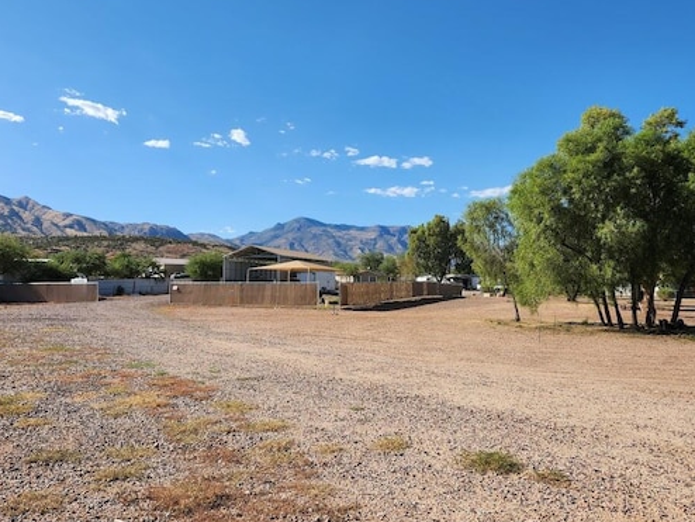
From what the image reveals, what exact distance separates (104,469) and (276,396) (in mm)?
3933

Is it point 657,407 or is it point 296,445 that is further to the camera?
point 657,407

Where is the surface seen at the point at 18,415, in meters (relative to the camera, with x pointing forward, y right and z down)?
(7.18, -4.56, 2.15)

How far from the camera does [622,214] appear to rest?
2064cm

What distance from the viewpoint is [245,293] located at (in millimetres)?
38695

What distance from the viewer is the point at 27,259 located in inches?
2165

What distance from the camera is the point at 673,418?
802 centimetres

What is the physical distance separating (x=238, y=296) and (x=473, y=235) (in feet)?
57.3

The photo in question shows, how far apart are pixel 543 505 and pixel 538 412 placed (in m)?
3.68

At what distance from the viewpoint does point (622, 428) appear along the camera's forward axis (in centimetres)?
737

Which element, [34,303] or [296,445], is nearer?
[296,445]

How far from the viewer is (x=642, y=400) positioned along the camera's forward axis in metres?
9.40

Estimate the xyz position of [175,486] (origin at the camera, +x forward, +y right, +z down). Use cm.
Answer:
(479, -158, 206)

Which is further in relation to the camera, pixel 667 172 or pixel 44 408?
pixel 667 172

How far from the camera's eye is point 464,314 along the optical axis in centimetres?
3411

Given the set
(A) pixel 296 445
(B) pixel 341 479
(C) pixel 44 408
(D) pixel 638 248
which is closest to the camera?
(B) pixel 341 479

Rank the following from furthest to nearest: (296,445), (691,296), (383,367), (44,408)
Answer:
(691,296)
(383,367)
(44,408)
(296,445)

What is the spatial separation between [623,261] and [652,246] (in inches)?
44.1

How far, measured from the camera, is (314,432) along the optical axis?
6764 mm

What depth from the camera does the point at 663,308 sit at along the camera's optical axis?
40183 mm

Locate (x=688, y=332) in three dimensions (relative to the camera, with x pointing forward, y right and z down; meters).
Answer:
(22.13, 13.78, 2.91)

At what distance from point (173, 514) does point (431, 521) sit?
2070mm

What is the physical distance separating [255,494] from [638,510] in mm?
3303
